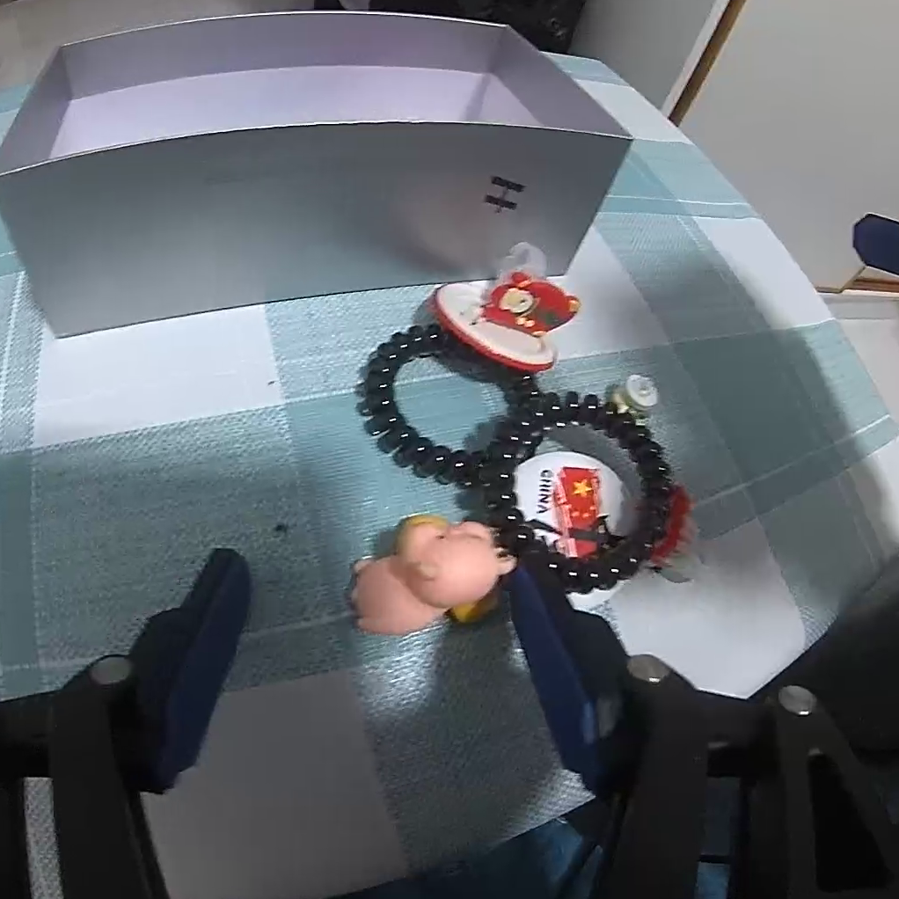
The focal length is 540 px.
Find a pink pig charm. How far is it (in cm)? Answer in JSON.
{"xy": [443, 568], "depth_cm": 10.8}
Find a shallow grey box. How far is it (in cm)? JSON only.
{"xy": [247, 159], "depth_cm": 11.7}
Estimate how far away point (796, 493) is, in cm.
15.6
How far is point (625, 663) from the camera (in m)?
0.08
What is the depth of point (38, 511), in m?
0.12
